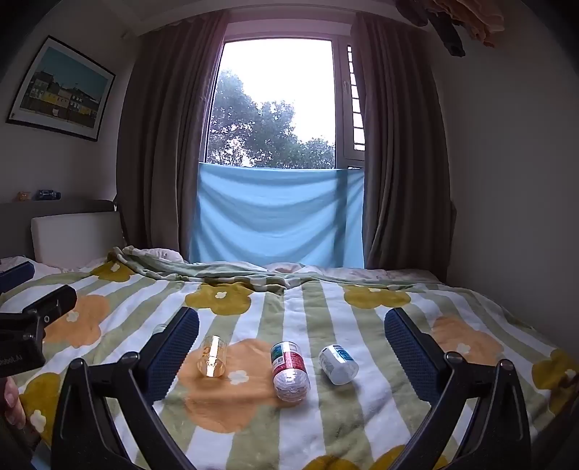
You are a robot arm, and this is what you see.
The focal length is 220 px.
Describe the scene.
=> A bedroom with a bed covered in a striped, flowered spread, on which lie an amber cup-like object, a red-and-white container and a white container with a blue label. Behind it is a tall window with dark curtains and a blue cloth across its lower part. Black gripper fingers reach in from the bottom of the view.
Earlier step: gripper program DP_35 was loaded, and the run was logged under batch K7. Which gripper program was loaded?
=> DP_35
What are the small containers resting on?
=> A bed with a patterned cover.
State how much farther from the camera the surface at (422, 84) is than the amber cup at pixel (212, 358). (Unit: cm) Use a full sentence.
=> The surface at (422, 84) is more remote from the camera than the amber cup at pixel (212, 358) by 58.4 centimetres.
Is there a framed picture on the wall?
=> Yes, on the left wall.
Can you tell how far the surface at (154, 282) is from the camera? (Unit: cm) Use a full sentence.
=> The surface at (154, 282) appears at a camera distance of 78.6 centimetres.
I need the actual distance from the amber cup at pixel (212, 358) to the surface at (410, 236), not the on-screen one. (Unit: cm) Use a full sentence.
=> The amber cup at pixel (212, 358) and the surface at (410, 236) are 119.8 centimetres apart.
